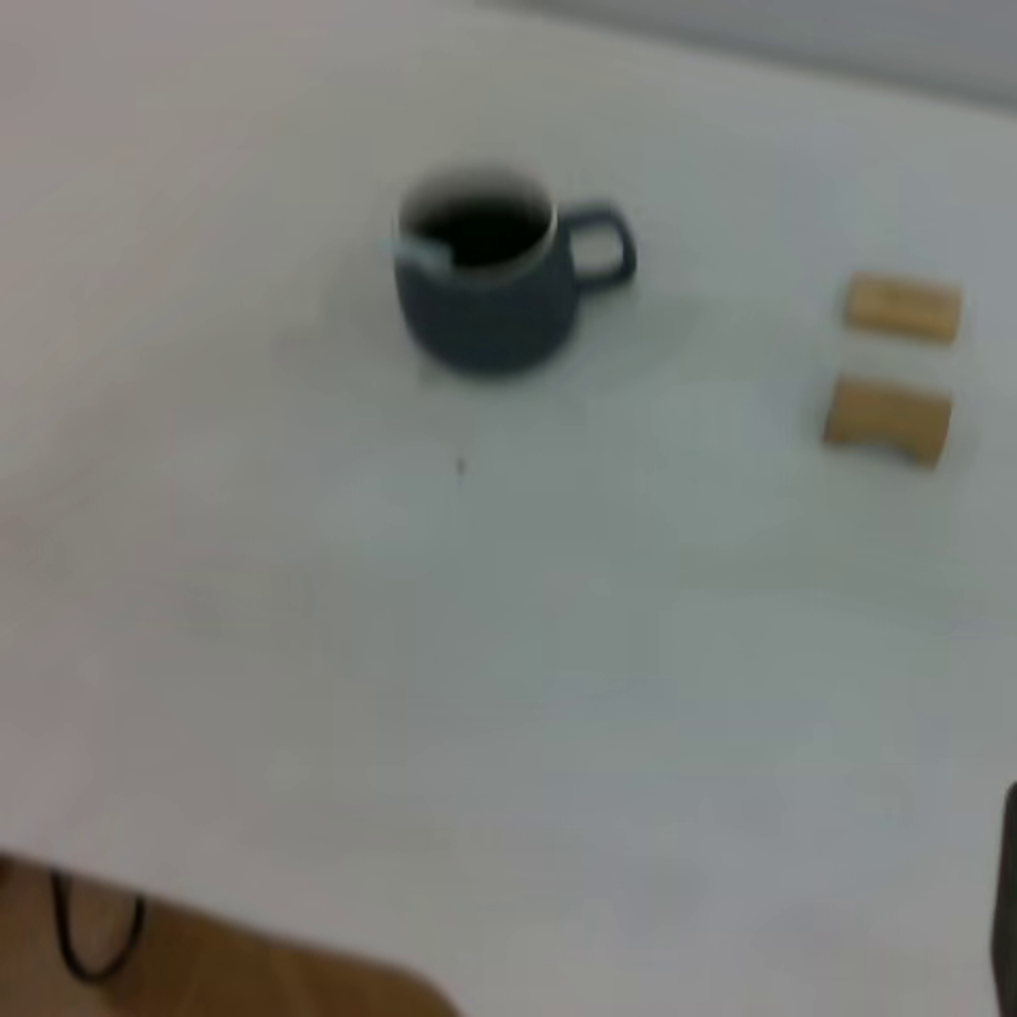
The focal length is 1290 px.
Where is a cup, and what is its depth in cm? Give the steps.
Location: (490, 297)
Opposite edges: (514, 174), (514, 371)
Apparent size = 371 − 174 = 197 px
Real size ≈ 10.0 cm
Depth = focal length × real size / apparent size = 1290 × 10.0 / 197 = 65.5 cm
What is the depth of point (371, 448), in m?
0.665
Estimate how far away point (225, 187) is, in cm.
74.8
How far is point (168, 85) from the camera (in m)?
0.784
